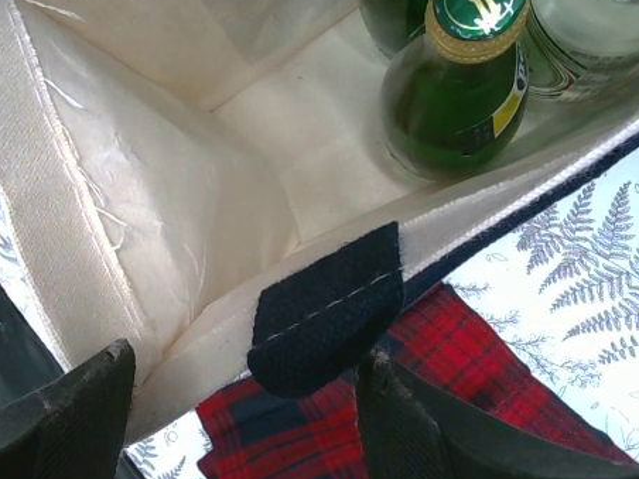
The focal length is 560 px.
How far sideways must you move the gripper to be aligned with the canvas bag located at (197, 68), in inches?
1.1 in to the left
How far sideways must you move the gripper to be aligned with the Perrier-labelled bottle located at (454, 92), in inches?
3.1 in to the right
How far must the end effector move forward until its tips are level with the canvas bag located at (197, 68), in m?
Roughly 0.204 m
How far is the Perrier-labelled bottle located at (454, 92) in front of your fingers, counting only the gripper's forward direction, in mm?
Roughly 103 mm
